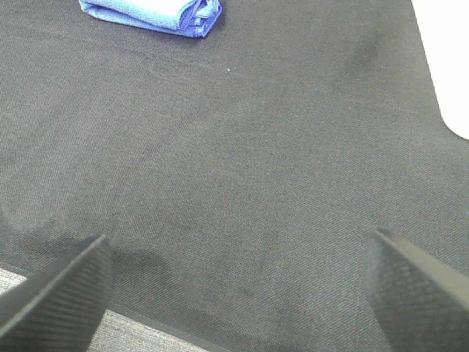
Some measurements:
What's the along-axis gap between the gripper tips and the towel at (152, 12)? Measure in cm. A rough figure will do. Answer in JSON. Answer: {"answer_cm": 40}
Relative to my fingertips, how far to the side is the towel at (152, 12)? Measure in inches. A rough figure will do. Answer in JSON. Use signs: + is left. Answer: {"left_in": 4}
